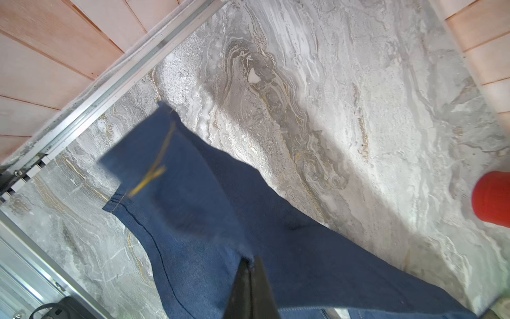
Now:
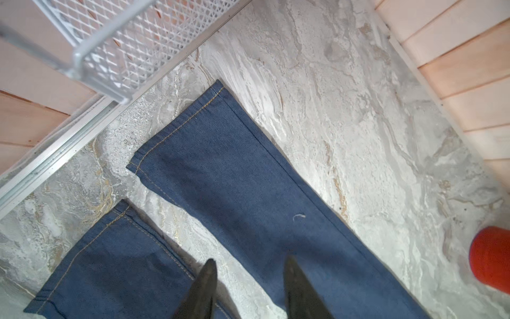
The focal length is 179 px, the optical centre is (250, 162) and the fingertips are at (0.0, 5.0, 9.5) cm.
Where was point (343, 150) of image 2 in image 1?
[369, 92]
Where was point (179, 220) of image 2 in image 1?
[224, 146]
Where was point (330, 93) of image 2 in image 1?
[361, 38]
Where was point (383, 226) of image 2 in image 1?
[398, 163]
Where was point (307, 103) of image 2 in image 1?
[340, 46]
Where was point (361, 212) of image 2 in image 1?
[380, 150]
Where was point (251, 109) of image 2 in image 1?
[289, 50]
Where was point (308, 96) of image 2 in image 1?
[341, 40]
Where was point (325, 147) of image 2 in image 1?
[353, 89]
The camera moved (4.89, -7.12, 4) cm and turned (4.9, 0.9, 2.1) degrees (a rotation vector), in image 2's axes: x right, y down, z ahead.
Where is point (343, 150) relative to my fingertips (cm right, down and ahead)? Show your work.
Same point in image 1: (369, 92)
Lens distortion: small, but non-square pixels can throw off triangulation
Depth by eye ~ 26.2 cm
Right of the camera = (x - centre x) * depth / focal length = (343 - 250) * 26.2 / 179 = 13.6 cm
Down from the camera = (y - centre y) * depth / focal length = (150 - 162) * 26.2 / 179 = -1.8 cm
From the fingertips = (right, down, depth) - fingertips = (13.6, -1.8, 26.2) - (0.0, 5.0, 9.5) = (13.6, -6.8, 16.7) cm
Between the fingers? no
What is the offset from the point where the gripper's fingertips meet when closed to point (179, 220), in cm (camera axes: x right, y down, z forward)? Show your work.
Same point in image 1: (224, 146)
Lens distortion: small, but non-square pixels can throw off triangulation
Depth by eye ~ 23.8 cm
Right of the camera ~ -9.4 cm
Down from the camera ~ 7.2 cm
From the fingertips = (right, down, depth) - fingertips = (-9.4, 7.2, 23.8) - (0.0, 5.0, 9.5) = (-9.4, 2.2, 14.3) cm
Between the fingers? no
